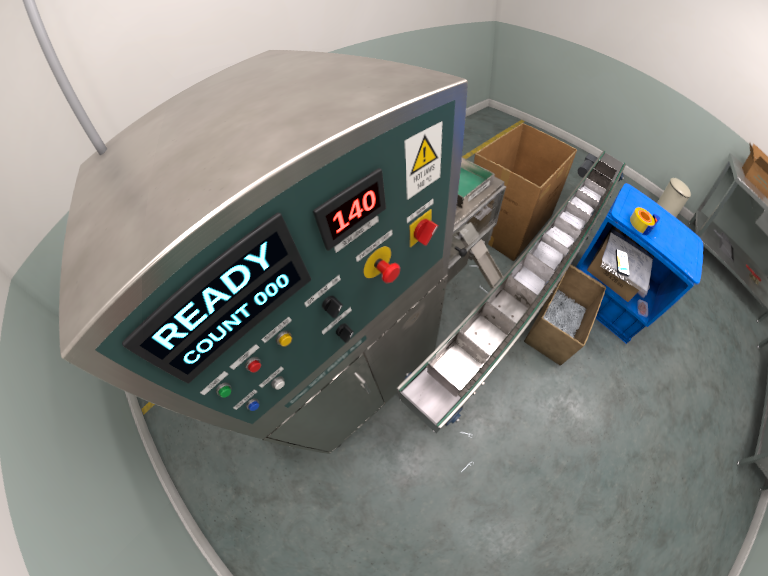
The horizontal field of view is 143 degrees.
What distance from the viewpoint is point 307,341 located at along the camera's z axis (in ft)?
1.85

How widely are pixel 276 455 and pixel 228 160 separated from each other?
58.66 inches

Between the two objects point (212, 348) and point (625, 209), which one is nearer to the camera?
point (212, 348)

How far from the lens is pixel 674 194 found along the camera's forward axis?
1.78 m

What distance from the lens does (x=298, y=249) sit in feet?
1.33

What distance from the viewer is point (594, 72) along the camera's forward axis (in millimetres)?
1926

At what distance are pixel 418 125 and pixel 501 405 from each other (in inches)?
55.66

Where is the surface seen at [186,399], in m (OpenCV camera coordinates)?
(-0.313, 0.177, 0.398)

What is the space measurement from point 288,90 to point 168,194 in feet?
0.96

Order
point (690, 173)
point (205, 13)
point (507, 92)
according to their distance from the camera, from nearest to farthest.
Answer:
1. point (205, 13)
2. point (690, 173)
3. point (507, 92)

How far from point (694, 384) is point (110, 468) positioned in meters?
3.42

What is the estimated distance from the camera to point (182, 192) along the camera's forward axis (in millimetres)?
312

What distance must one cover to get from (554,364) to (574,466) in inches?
22.84

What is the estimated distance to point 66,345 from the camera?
20.6cm

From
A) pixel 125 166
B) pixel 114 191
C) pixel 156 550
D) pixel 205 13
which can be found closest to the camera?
pixel 114 191

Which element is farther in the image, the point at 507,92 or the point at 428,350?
the point at 507,92

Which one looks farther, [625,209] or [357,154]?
[625,209]

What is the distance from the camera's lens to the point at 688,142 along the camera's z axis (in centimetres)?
158.2

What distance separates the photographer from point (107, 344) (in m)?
0.25

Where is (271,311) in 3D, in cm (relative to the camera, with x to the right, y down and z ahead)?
(-16.4, 3.4, 42.8)

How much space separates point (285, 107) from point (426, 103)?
217 mm

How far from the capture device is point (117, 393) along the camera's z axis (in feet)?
4.49

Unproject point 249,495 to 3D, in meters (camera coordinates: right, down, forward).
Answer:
(-0.695, 1.072, 1.238)
